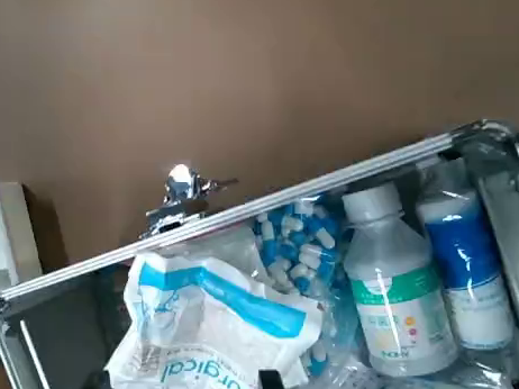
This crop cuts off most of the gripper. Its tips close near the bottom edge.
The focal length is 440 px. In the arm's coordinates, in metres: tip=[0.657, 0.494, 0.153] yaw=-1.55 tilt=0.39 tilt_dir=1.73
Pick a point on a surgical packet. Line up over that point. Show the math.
Surgical packet: pixel (205, 344)
Going straight down, the gripper lands at: (235, 333)
Gap right in the image ≈ -0.016 m
Gap up in the image ≈ -0.009 m
Image right, in the arm's axes = (cos(yaw), sin(yaw)) = (cos(-1.55), sin(-1.55)) = (0.021, -1.000)
Image up, in the arm's axes = (-sin(yaw), cos(yaw)) = (1.000, 0.021)
Move = gap right · image right + gap up · image up = -0.016 · (0.021, -1.000) + (-0.009) · (1.000, 0.021) = (-0.009, 0.016) m
Goal = tip + move = (0.657, 0.494) + (-0.009, 0.016) = (0.648, 0.510) m
Length of the move = √((-0.009)² + 0.016²) = 0.018 m
Lined up to begin with (within 0.02 m)? 0.018 < 0.02, so yes
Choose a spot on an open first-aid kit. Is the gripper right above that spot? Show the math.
Open first-aid kit: pixel (479, 142)
Going straight down, the gripper lands at: (235, 333)
Gap right in the image ≈ 0.088 m
Gap up in the image ≈ 0.085 m
Image right, in the arm's axes = (cos(yaw), sin(yaw)) = (cos(-1.55), sin(-1.55)) = (0.021, -1.000)
Image up, in the arm's axes = (-sin(yaw), cos(yaw)) = (1.000, 0.021)
Move = gap right · image right + gap up · image up = 0.088 · (0.021, -1.000) + 0.085 · (1.000, 0.021) = (0.087, -0.086) m
Goal = tip + move = (0.657, 0.494) + (0.087, -0.086) = (0.744, 0.408) m
Length of the move = √(0.087² + (-0.086)²) = 0.122 m
Lined up (within 0.02 m)? 0.122 ≥ 0.02, so no
